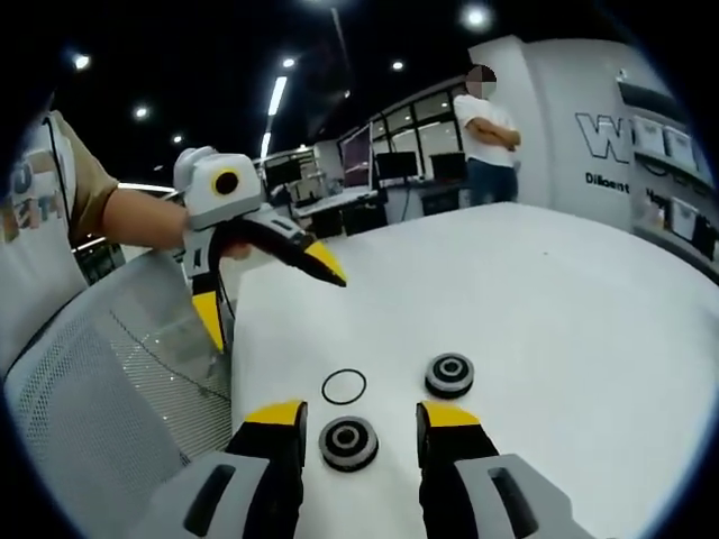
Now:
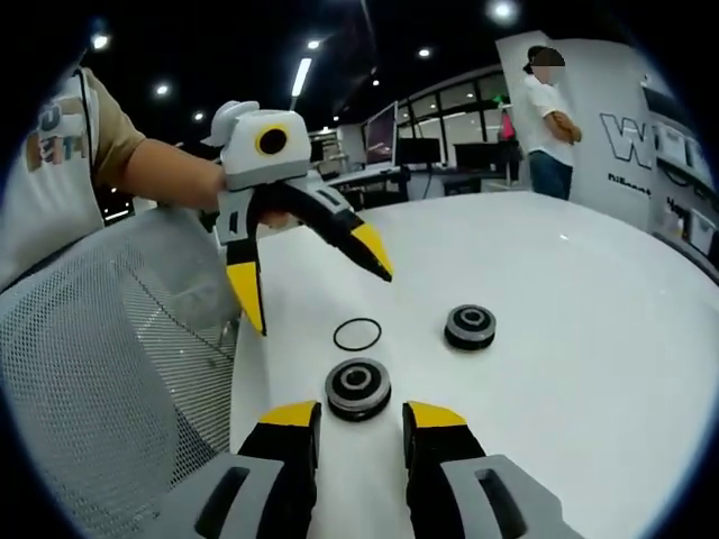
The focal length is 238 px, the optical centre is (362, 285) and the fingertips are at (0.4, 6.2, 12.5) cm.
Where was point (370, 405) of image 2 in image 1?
[360, 459]
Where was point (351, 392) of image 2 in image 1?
[342, 450]
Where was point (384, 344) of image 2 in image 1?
[369, 392]
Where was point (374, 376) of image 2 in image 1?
[362, 435]
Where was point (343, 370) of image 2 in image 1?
[333, 428]
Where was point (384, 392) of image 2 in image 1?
[372, 446]
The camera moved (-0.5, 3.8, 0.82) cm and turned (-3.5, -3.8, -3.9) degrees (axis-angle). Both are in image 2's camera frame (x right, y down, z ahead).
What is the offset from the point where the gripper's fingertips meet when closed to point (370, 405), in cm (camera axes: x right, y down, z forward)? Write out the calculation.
Match in image 1: (360, 459)
Lens distortion: too large to triangulate
Estimated depth ≈ 12.7 cm
Right of the camera ≈ 0.5 cm
Down from the camera ≈ 7.0 cm
From the fingertips = (right, down, depth) − fingertips = (0.5, 7.0, 12.7) − (0.4, 6.2, 12.5) = (0.1, 0.8, 0.2) cm
Is that point where the fingertips would close? yes
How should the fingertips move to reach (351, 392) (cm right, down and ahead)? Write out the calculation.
Match in image 1: (342, 450)
Lens distortion: too large to triangulate
Estimated depth ≈ 13.1 cm
Right of the camera ≈ -0.7 cm
Down from the camera ≈ 6.4 cm
From the fingertips = (right, down, depth) − fingertips = (-0.7, 6.4, 13.1) − (0.4, 6.2, 12.5) = (-1.1, 0.2, 0.6) cm
Is that point where the fingertips would close? maybe
